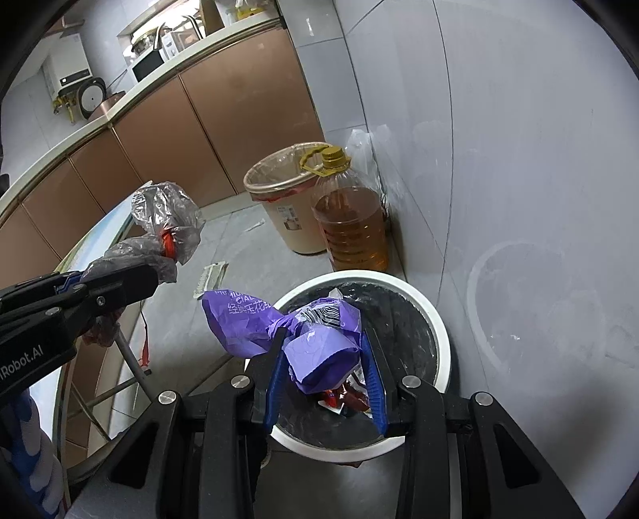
Along the camera's viewing axis, pixel (x=359, y=358) is 98 mm out.
The camera's distance to the crinkly purple wrapper @ (x=320, y=351) comes out to 86 mm.
The estimated depth of pixel (x=156, y=263) from the camera is 115 mm.
The picture puts pixel (x=228, y=93) at a depth of 688 mm.
Checking pixel (x=217, y=212) against pixel (x=318, y=280), the farther from the camera turns out to be pixel (x=217, y=212).
The real-world distance between the crinkly purple wrapper @ (x=320, y=351) and pixel (x=359, y=358) is approximately 22 mm.
The Euclidean distance from pixel (x=217, y=212) to pixel (x=318, y=280) measures 976 mm.
